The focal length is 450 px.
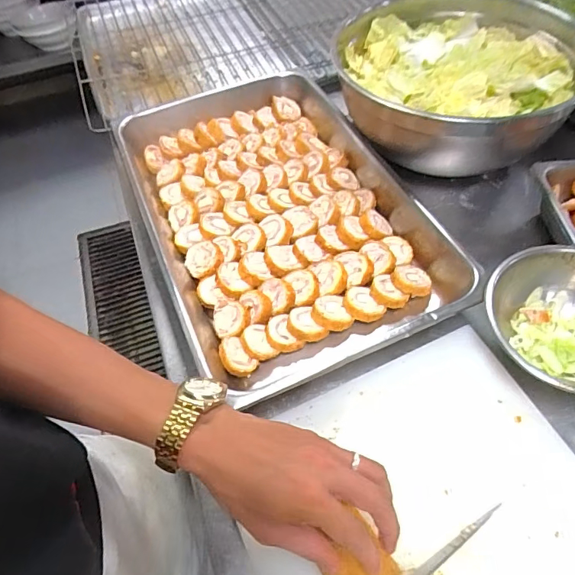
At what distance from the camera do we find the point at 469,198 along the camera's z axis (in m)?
0.665

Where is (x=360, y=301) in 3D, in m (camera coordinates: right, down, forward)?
(0.087, 0.016, 0.534)

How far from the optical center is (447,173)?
2.152 ft

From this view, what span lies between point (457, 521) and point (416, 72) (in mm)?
599

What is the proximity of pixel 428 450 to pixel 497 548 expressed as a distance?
0.096m

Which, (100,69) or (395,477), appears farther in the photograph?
(100,69)

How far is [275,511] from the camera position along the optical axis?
0.985 ft

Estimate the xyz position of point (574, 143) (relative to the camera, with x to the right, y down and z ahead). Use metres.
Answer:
(0.429, -0.215, 0.665)

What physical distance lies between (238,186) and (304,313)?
240mm

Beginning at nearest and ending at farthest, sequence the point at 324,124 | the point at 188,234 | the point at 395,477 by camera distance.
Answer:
the point at 395,477 → the point at 188,234 → the point at 324,124

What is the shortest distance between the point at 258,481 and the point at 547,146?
25.13 inches

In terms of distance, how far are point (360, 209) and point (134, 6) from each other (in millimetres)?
872

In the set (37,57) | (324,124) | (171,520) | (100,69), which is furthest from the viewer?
(37,57)

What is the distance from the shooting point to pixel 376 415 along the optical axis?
0.458 metres

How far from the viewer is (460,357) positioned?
486mm

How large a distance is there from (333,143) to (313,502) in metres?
0.586

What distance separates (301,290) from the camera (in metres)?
0.548

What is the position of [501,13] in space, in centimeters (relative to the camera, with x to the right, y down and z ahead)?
(34.5, -44.1, 72.9)

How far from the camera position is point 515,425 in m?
0.441

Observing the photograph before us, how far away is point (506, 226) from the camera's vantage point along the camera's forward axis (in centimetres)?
62.5

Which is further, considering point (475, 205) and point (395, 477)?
point (475, 205)

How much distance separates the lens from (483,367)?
18.83 inches

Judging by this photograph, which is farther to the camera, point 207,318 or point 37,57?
point 37,57
